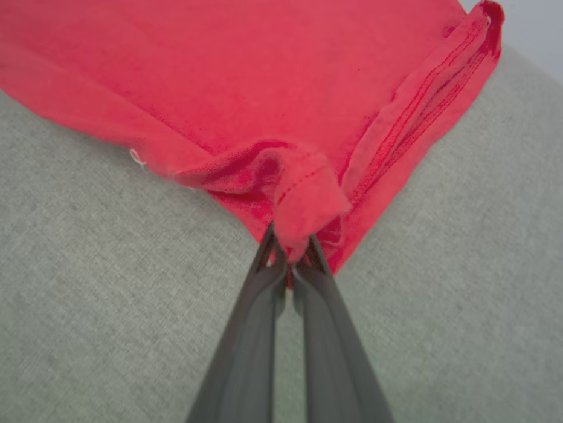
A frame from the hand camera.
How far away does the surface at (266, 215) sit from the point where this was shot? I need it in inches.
5.9in
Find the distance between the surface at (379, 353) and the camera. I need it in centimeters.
14.3cm
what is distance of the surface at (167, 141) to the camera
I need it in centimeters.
14.9cm
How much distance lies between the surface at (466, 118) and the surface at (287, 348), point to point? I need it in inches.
7.6in
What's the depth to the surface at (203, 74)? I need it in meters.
0.180m
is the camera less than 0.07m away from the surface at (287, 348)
No
